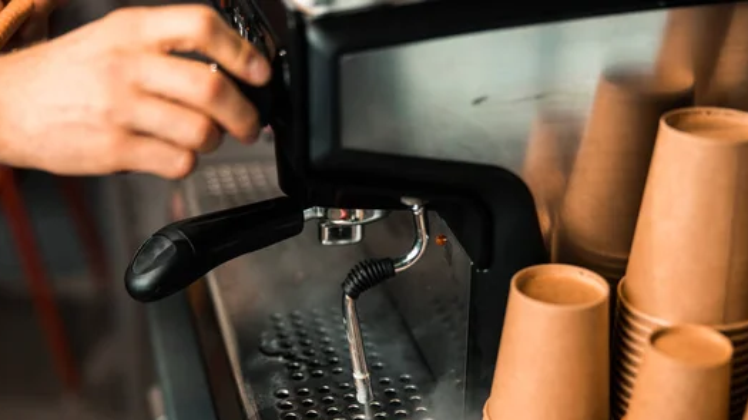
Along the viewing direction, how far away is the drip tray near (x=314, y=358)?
126.6 centimeters
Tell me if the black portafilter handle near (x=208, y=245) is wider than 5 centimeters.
no
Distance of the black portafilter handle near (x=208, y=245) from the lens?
106.4 centimeters
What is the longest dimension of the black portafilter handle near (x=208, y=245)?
12.5 centimeters
